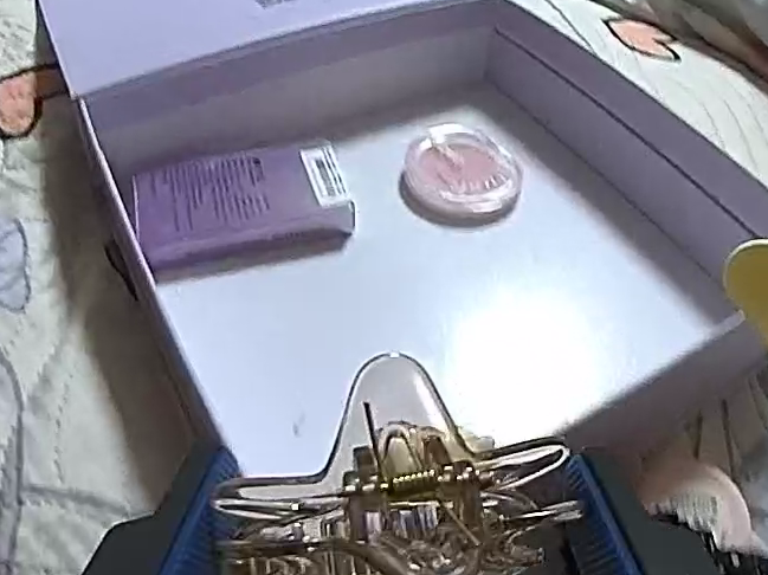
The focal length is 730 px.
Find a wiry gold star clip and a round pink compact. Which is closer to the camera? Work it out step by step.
Wiry gold star clip: pixel (399, 523), depth: about 10.4 cm
Round pink compact: pixel (464, 174), depth: about 32.8 cm
Depths: 10.4 < 32.8
Closer: wiry gold star clip
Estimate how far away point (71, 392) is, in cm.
23.3
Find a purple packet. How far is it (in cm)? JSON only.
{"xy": [239, 210], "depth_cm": 29.6}
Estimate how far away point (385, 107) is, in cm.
37.1
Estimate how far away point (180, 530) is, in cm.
9.1
